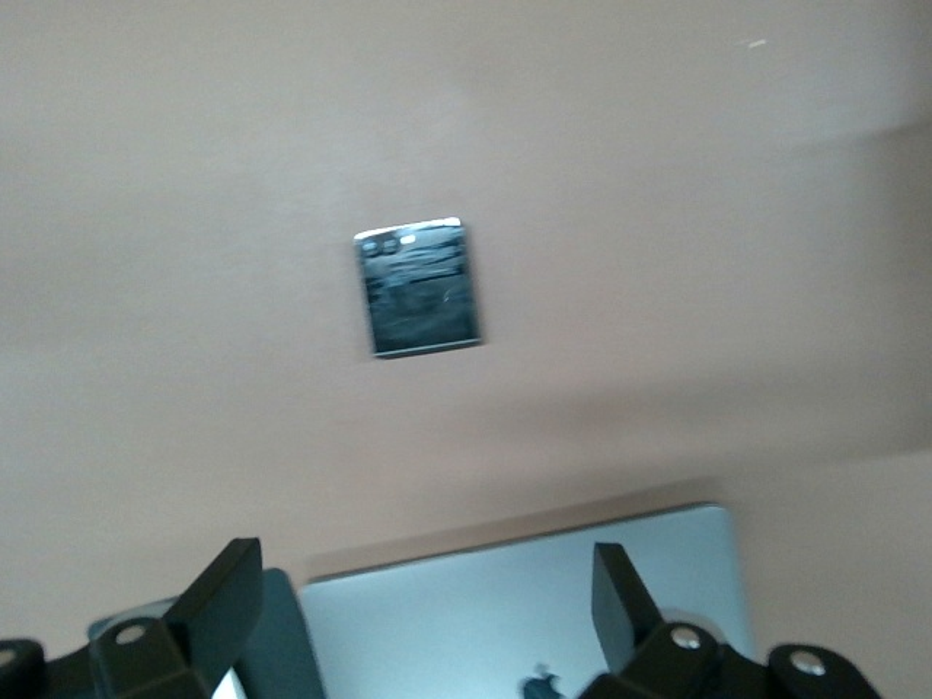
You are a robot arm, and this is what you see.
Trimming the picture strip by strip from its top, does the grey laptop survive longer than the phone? yes
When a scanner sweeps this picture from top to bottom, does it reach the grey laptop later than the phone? yes
